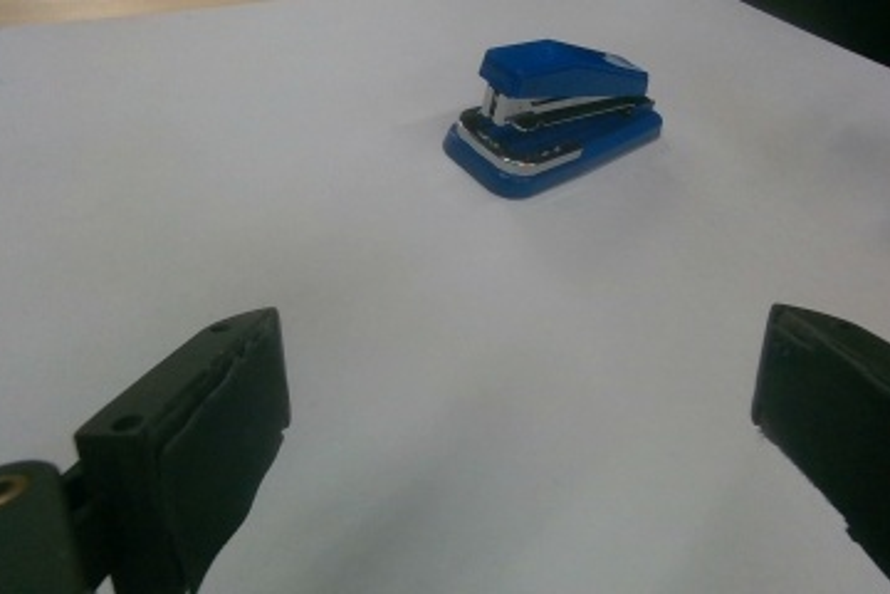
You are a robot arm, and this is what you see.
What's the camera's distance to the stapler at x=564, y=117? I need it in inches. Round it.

10 inches

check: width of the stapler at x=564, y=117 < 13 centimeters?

yes

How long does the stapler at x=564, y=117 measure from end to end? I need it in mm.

111 millimeters

